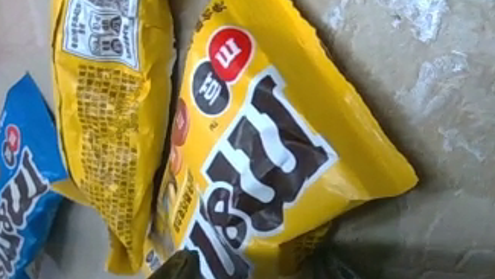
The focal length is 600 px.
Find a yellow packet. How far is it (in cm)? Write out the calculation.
Location: (114, 55)
Opposite edges: (54, 56), (174, 58)
Apparent size = √((174 - 54)² + (58 - 56)²) = 120 px
Real size ≈ 3.4 cm
Depth = focal length × real size / apparent size = 600 × 3.4 / 120 = 17.0 cm
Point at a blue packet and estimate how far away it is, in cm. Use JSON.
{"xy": [26, 174], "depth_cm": 27.5}
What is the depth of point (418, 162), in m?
0.12
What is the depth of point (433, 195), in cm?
12.1
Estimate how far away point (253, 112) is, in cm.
13.2
